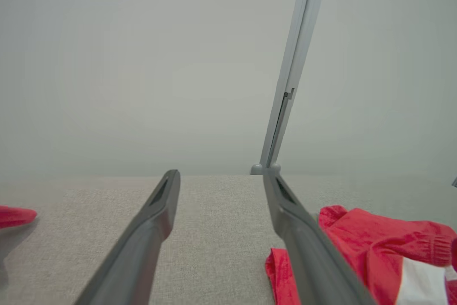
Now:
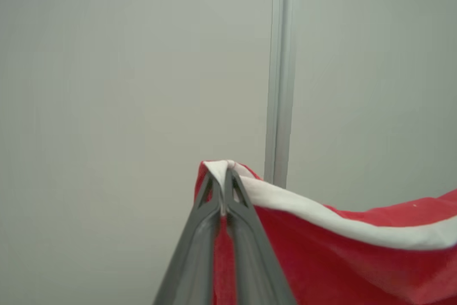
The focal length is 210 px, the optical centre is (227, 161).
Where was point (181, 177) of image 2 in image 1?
[222, 37]
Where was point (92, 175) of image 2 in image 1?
[154, 20]
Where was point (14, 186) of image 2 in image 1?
[98, 20]
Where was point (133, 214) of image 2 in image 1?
[182, 63]
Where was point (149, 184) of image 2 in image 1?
[196, 38]
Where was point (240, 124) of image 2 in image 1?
out of view
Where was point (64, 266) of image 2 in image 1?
[131, 96]
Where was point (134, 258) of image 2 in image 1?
[180, 102]
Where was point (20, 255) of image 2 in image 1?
[101, 79]
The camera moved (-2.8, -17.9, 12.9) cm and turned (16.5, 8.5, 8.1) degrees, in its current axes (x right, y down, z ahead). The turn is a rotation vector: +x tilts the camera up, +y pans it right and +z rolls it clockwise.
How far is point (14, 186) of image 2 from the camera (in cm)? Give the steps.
In image 1: (98, 20)
Lens distortion: too large to triangulate
Depth ≈ 34.3 cm
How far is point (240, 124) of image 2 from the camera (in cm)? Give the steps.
In image 1: out of view, so can't triangulate
Depth ≈ 48.2 cm
